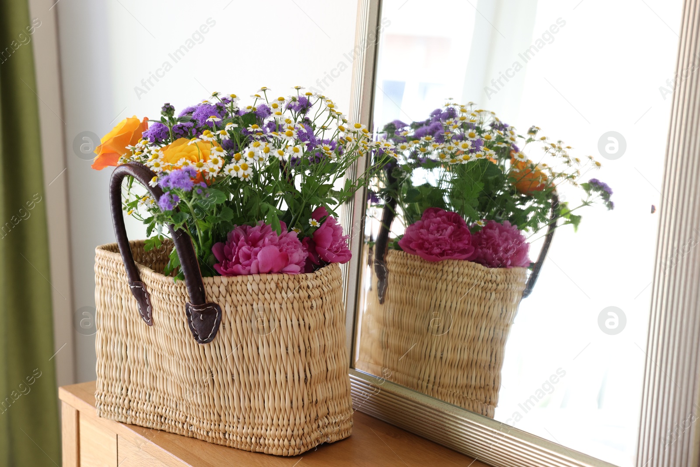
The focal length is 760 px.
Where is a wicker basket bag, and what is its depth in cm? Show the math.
Location: (219, 347)
Edges: (97, 286), (351, 412)
Size in pixels = sqrt((351 - 97)^2 + (412 - 286)^2) = 284 px
Real size: about 38.5 cm
Depth = focal length * real size / size in pixels = 760 * 38.5 / 284 = 103.0 cm
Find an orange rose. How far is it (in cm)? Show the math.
Location: (189, 155)
Edges: (160, 150), (208, 158)
Size in pixels = sqrt((208 - 160)^2 + (158 - 150)^2) = 49 px
Real size: about 6.2 cm
Depth = focal length * real size / size in pixels = 760 * 6.2 / 49 = 96.2 cm
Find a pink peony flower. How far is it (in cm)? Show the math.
Location: (259, 251)
Edges: (212, 252), (305, 250)
Size in pixels = sqrt((305 - 212)^2 + (252 - 250)^2) = 93 px
Real size: about 12.2 cm
Depth = focal length * real size / size in pixels = 760 * 12.2 / 93 = 99.7 cm
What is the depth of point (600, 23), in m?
0.959
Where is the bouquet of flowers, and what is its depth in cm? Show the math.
Location: (248, 178)
Edges: (92, 166), (363, 185)
Size in pixels = sqrt((363 - 92)^2 + (185 - 166)^2) = 272 px
Real size: about 36.8 cm
Depth = focal length * real size / size in pixels = 760 * 36.8 / 272 = 102.8 cm
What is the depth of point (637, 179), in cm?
93.4
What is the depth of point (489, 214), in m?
1.070
